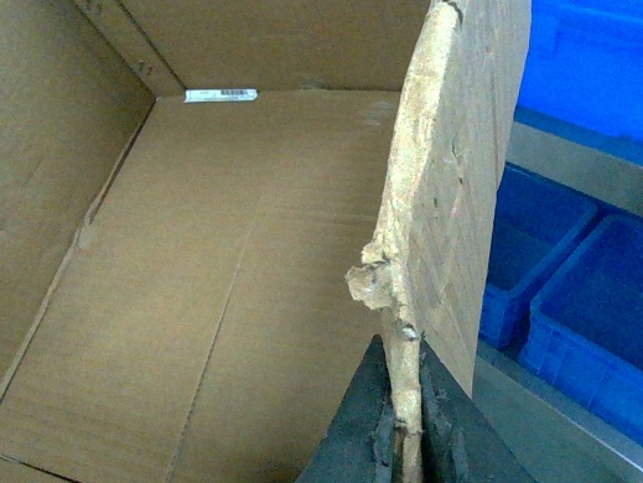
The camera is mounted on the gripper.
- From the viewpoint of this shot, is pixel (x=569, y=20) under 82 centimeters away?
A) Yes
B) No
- A
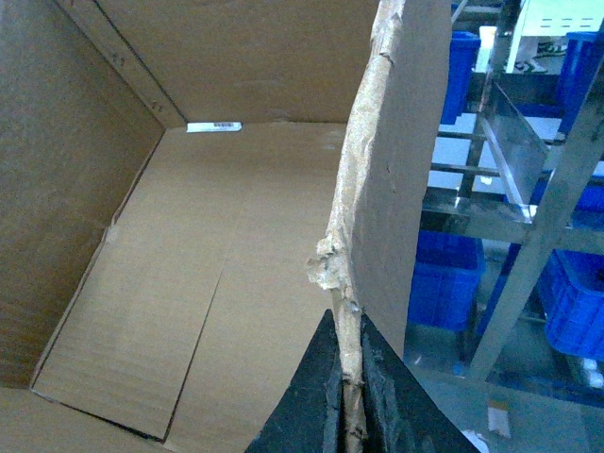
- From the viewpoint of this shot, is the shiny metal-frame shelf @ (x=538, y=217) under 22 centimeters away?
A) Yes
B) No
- B
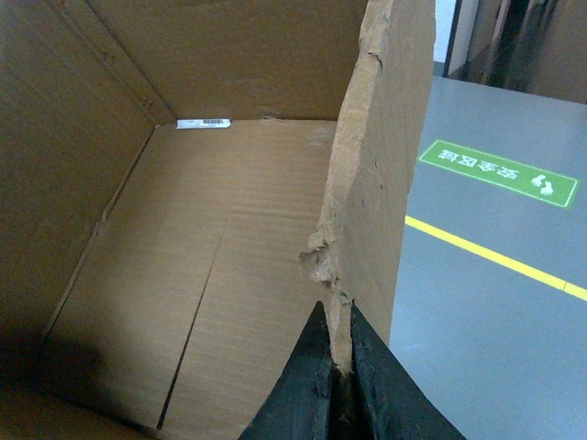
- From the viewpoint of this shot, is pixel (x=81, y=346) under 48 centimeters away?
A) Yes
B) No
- A
